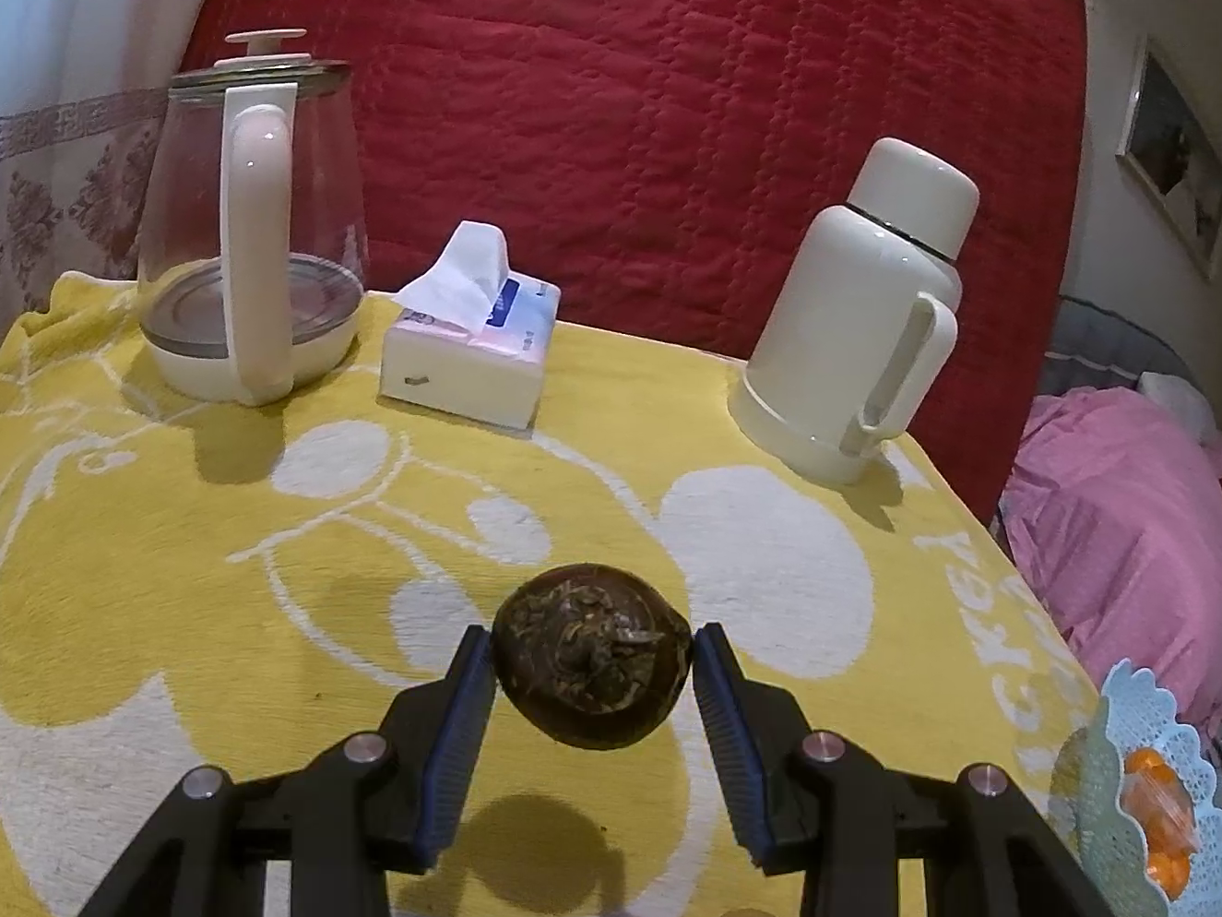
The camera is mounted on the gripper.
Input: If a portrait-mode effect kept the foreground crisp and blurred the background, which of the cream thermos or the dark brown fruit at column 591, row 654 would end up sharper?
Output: The dark brown fruit.
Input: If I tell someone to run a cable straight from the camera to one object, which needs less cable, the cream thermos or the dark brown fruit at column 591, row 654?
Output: The dark brown fruit.
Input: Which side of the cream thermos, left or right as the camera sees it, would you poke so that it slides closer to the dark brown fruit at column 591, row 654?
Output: Right.
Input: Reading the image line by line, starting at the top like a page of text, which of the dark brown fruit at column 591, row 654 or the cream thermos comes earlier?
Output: The cream thermos.
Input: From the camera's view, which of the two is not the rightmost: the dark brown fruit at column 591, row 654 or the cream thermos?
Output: The dark brown fruit.
